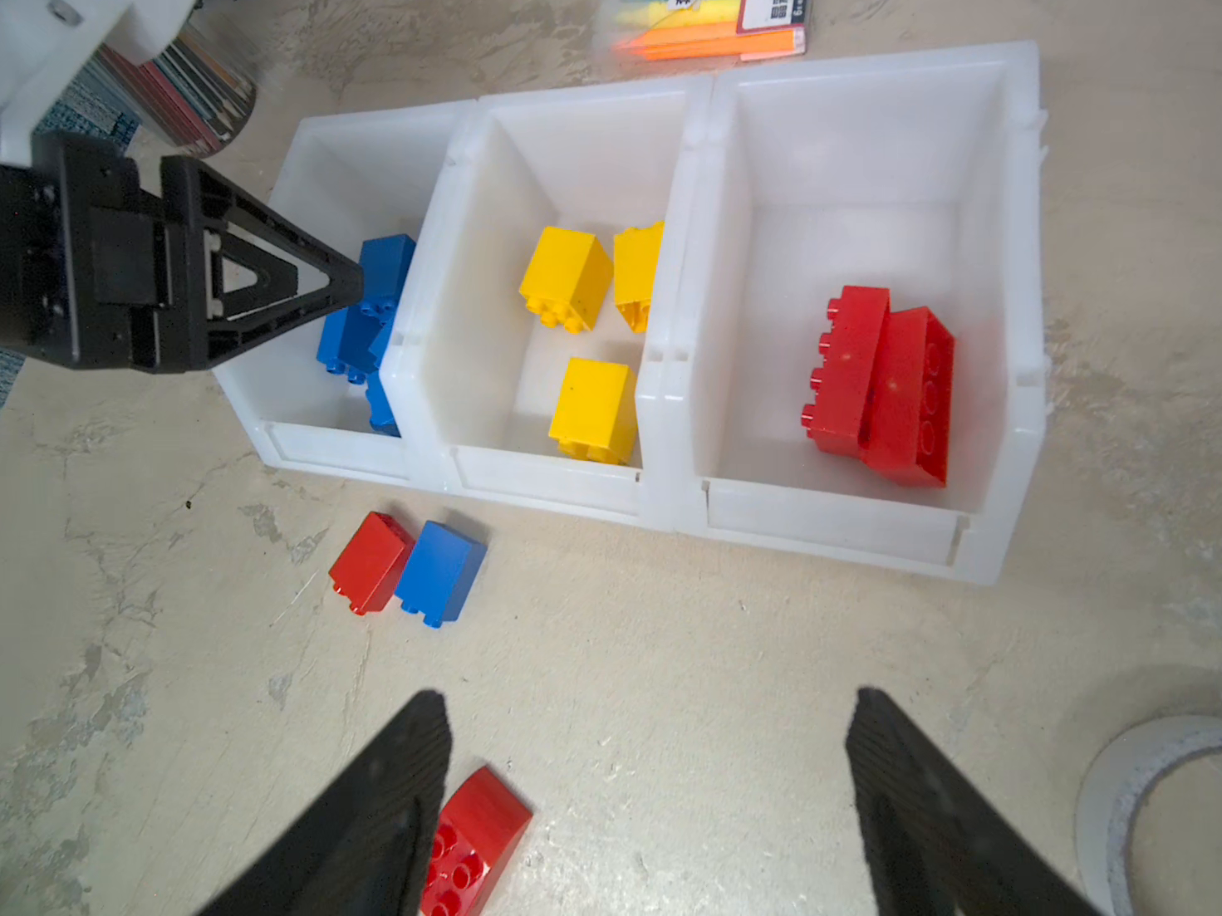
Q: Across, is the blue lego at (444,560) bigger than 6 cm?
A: No.
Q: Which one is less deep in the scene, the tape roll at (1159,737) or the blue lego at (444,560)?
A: The tape roll.
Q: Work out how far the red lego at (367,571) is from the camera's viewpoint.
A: Approx. 30 cm.
